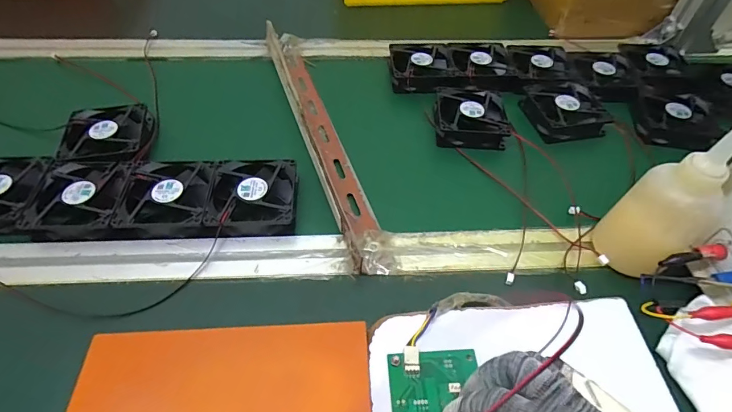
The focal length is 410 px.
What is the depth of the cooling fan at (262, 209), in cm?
40.4
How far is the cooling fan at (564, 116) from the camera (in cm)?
50.6
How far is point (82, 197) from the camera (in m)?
0.38
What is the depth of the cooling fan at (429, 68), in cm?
55.1
